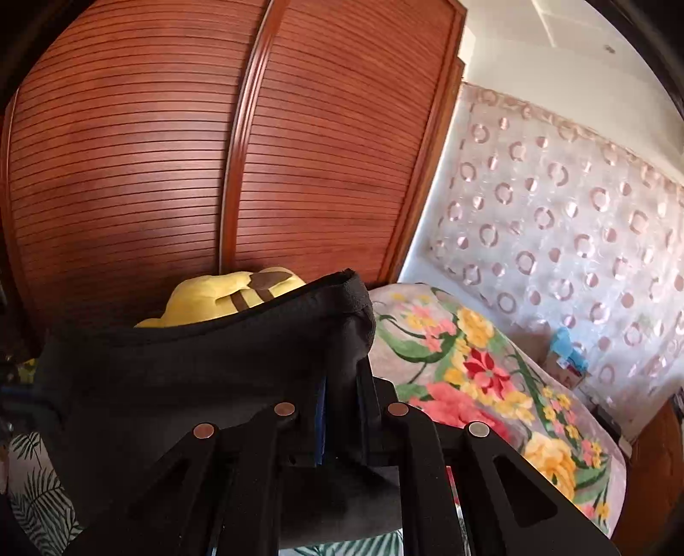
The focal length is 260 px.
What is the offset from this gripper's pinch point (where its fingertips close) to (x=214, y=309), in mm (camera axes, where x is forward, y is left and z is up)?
(372, 250, 8)

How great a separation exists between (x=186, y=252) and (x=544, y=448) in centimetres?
126.8

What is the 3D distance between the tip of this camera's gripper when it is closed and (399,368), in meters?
0.678

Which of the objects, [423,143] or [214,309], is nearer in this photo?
[214,309]

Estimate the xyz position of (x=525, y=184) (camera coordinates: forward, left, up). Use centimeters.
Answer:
(133.6, -123.2, 73.2)

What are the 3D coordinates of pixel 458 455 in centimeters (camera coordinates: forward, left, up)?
(6.1, -3.4, -4.5)

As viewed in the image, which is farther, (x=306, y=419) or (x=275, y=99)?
(x=275, y=99)

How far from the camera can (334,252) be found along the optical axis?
100.8 centimetres

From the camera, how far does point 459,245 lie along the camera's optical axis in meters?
1.854

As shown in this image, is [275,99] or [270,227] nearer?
[275,99]

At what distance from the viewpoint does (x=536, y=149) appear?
3.909ft

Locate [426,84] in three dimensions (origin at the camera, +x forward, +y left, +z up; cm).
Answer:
(76.0, -34.2, 82.1)

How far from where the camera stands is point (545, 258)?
1326mm

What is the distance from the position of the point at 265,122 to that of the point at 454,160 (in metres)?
1.684

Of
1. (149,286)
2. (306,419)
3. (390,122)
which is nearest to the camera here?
(306,419)

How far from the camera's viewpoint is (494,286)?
1658 millimetres

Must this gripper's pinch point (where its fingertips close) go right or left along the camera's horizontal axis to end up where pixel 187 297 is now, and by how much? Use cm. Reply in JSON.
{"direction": "left", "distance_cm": 30.5}

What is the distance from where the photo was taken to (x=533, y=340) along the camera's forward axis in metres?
1.438

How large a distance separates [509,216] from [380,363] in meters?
1.467

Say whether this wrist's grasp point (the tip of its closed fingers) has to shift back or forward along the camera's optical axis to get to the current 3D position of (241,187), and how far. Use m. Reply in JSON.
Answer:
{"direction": "forward", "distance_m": 0.538}

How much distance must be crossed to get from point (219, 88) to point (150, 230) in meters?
0.417

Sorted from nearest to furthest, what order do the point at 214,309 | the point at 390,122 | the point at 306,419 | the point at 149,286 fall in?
the point at 306,419
the point at 214,309
the point at 149,286
the point at 390,122

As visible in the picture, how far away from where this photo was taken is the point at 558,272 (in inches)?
49.64

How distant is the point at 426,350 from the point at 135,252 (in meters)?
0.949

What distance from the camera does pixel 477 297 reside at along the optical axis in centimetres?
176.8

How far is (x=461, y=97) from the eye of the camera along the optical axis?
1.496 meters

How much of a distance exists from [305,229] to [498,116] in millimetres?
1688
